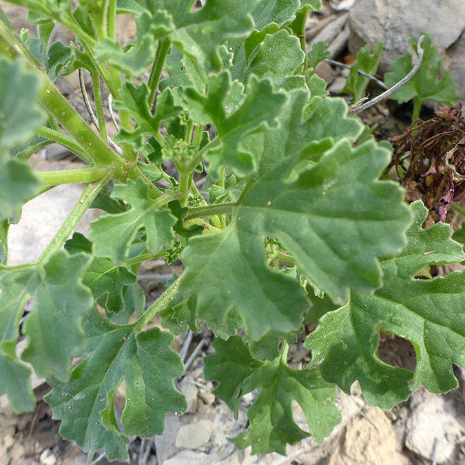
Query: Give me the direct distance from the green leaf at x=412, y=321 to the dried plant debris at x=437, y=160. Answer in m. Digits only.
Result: 0.064
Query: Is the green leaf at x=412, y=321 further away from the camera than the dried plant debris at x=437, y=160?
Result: No.
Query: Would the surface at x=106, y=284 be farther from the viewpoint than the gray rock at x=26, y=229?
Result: No.
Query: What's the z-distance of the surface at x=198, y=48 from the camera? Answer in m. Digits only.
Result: 0.126
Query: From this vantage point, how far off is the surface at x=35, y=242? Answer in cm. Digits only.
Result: 23.7
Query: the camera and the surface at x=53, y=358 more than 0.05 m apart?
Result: Yes.
